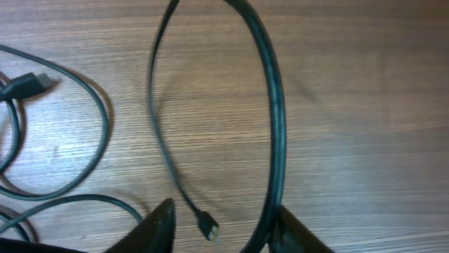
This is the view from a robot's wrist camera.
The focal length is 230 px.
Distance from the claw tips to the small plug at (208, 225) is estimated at 15.5 cm.
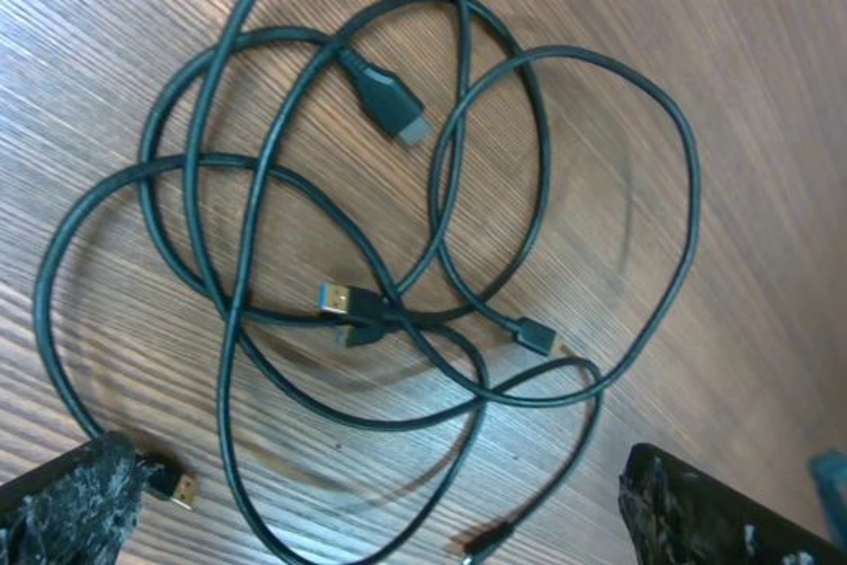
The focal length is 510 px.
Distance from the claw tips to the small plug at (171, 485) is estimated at 17.0 cm.
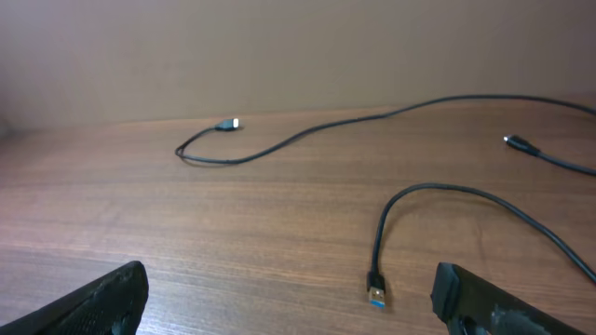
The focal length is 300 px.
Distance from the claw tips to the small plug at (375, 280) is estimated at 19.0 cm.
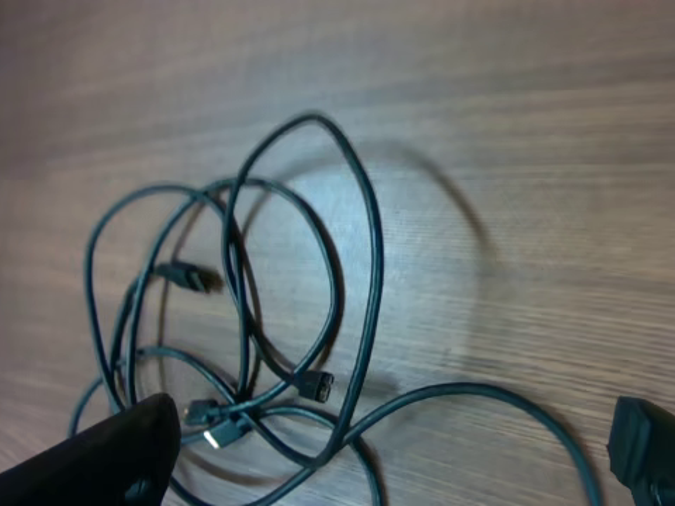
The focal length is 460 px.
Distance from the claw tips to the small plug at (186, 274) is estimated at 25.6 cm.
